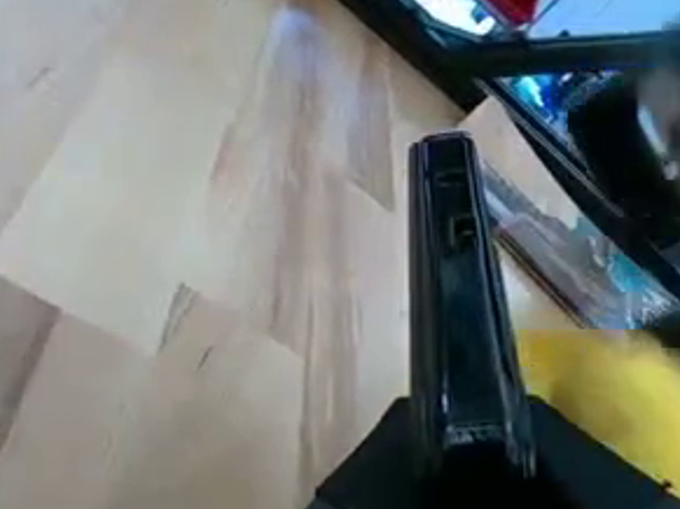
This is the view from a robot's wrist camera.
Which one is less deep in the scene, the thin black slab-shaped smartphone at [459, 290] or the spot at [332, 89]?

The closer one is the thin black slab-shaped smartphone at [459, 290].

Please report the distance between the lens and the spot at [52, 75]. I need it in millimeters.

238 mm.

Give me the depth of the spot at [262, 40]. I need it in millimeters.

Roughly 361 mm.

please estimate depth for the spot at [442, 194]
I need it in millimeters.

113 mm, roughly.

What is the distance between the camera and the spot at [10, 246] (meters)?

Its depth is about 0.183 m.

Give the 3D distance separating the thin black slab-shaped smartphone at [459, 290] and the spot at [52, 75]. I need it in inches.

Estimated: 7.3 in.

